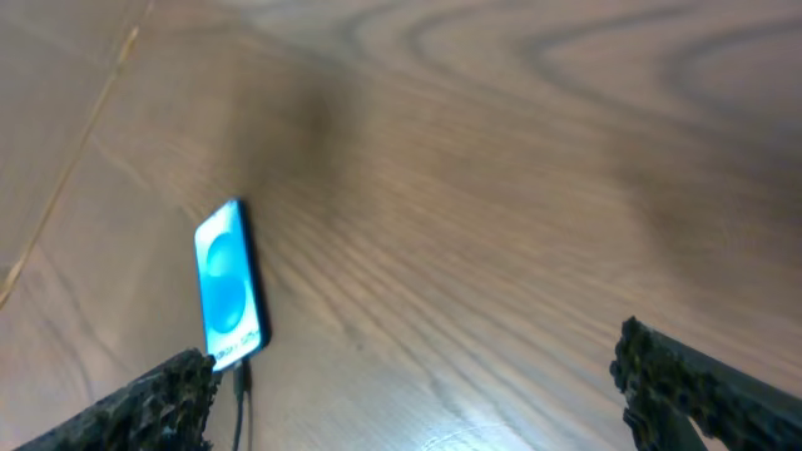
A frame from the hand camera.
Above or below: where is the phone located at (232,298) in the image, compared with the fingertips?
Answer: above
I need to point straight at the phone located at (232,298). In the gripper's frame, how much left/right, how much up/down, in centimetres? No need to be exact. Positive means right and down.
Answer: [-15, 15]
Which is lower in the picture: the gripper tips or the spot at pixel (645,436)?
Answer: the spot at pixel (645,436)
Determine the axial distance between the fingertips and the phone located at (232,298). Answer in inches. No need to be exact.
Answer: 9
